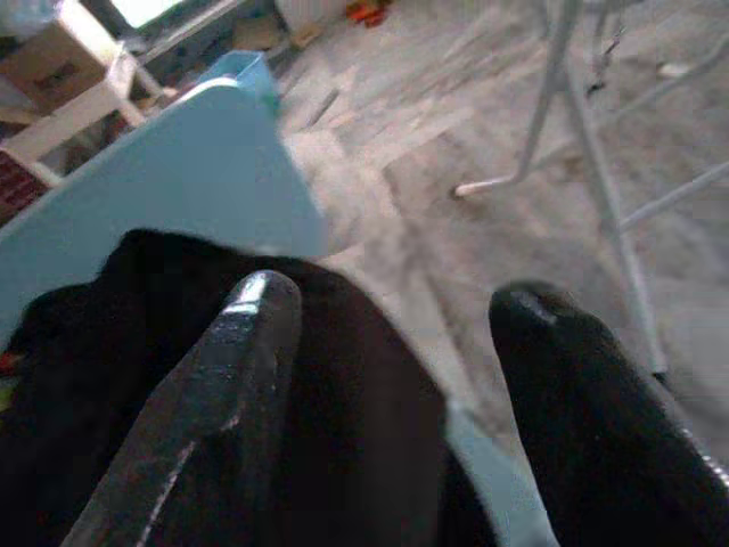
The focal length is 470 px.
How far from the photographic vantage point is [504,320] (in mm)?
94

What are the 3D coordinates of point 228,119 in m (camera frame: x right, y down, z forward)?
(-0.115, -0.126, 0.375)

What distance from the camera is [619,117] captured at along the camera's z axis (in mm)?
967

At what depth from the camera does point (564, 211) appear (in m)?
0.935

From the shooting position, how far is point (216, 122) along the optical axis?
0.373 meters

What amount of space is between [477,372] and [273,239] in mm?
525

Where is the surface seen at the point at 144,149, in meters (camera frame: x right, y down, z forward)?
(-0.175, -0.097, 0.357)

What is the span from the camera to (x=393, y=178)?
47.76 inches

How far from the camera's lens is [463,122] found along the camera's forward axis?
1244 mm

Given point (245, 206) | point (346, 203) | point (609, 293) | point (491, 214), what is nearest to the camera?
point (245, 206)

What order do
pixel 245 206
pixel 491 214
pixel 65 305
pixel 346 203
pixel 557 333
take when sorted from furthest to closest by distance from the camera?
pixel 346 203 → pixel 491 214 → pixel 245 206 → pixel 65 305 → pixel 557 333

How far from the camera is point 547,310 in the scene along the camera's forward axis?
8.0cm

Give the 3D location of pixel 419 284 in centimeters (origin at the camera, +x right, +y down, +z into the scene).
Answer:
(10.5, 2.0, 97.3)

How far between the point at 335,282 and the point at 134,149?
0.241 meters

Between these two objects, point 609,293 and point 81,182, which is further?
point 609,293

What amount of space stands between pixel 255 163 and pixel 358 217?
785mm

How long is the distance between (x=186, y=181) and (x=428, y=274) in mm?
666

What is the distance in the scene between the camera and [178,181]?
0.374 metres

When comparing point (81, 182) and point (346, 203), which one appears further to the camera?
point (346, 203)

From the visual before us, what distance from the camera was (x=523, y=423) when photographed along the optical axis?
8.7 cm

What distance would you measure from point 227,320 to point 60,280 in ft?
1.173

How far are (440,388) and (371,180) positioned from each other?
1.079m
